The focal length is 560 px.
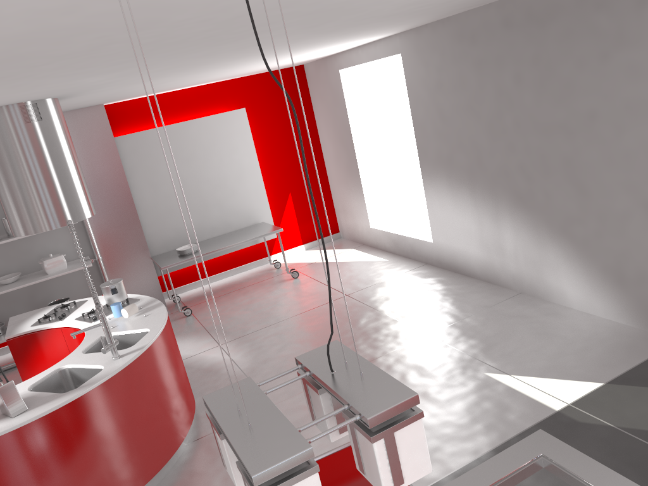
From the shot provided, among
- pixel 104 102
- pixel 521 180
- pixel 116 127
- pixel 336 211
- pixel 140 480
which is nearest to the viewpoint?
pixel 140 480

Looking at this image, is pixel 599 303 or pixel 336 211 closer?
pixel 599 303

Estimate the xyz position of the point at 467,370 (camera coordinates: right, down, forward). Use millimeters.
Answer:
(1081, 962, 4233)

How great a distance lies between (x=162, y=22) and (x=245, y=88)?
18.6 feet

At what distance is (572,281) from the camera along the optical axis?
4724 millimetres

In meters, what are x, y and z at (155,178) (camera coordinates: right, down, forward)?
(-2.10, -0.80, 7.00)

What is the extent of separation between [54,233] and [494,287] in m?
5.00

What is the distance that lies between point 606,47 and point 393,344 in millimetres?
2786

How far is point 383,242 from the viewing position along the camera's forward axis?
7.45 meters

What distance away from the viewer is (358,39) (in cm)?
540

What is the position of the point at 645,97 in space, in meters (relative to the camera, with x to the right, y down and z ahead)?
(2.11, -0.95, 3.68)

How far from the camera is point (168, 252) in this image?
709 cm

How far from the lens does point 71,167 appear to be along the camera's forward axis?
4.38 metres

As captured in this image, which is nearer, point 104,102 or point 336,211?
point 104,102

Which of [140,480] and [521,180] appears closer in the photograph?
[140,480]

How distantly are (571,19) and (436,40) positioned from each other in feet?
5.02

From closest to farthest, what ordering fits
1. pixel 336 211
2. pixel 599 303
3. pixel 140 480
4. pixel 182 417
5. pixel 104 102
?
pixel 140 480 → pixel 182 417 → pixel 599 303 → pixel 104 102 → pixel 336 211

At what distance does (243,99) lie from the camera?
7.64 meters

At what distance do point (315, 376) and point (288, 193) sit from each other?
714 cm

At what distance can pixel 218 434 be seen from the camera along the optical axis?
1013 mm

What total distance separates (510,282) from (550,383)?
1.70 meters

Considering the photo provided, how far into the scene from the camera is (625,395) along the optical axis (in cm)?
355

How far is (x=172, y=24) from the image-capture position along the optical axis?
2.20 meters
